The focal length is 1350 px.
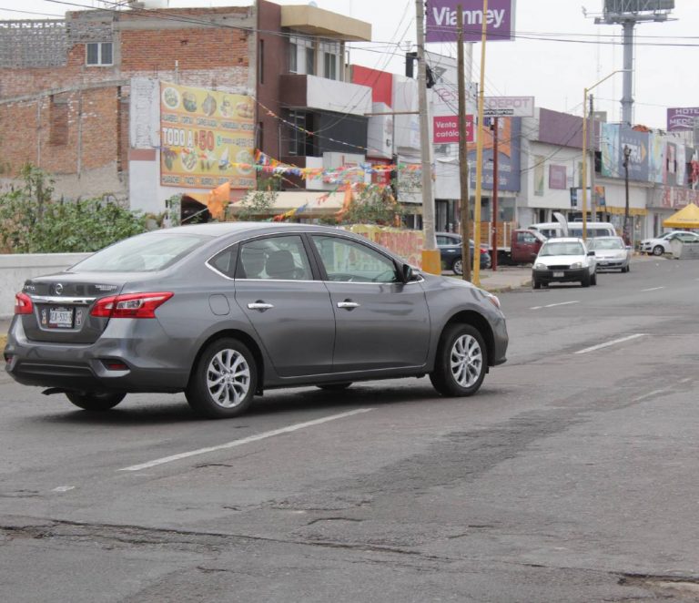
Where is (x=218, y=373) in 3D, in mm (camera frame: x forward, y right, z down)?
(10836, -1051, 575)

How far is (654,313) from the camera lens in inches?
1017

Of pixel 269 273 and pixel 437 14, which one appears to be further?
pixel 437 14

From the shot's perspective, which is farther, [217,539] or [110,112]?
[110,112]

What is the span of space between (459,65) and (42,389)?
2656 centimetres

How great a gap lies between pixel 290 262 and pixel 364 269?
0.84m

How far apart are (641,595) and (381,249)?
267 inches

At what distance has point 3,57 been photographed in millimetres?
52156

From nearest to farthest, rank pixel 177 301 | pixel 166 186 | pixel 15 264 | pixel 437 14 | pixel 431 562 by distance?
1. pixel 431 562
2. pixel 177 301
3. pixel 15 264
4. pixel 166 186
5. pixel 437 14

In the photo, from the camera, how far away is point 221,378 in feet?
35.7

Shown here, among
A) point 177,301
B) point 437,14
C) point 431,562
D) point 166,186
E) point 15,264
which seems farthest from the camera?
point 437,14

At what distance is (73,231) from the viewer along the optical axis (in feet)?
95.7

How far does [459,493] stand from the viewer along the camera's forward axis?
782cm

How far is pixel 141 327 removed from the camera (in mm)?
10438

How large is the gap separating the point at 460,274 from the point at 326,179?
259 inches

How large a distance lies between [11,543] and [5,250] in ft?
80.2

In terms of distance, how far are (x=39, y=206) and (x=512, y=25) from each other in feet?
107

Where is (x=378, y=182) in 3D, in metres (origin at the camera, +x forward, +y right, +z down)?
(54.28, 1.16, -4.79)

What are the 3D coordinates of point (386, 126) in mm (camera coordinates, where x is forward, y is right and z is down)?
(57500, 1574, -7483)

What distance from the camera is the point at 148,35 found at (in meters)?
50.2

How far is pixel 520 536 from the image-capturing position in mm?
6707

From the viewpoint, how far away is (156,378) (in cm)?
1047

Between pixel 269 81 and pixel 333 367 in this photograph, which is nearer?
pixel 333 367
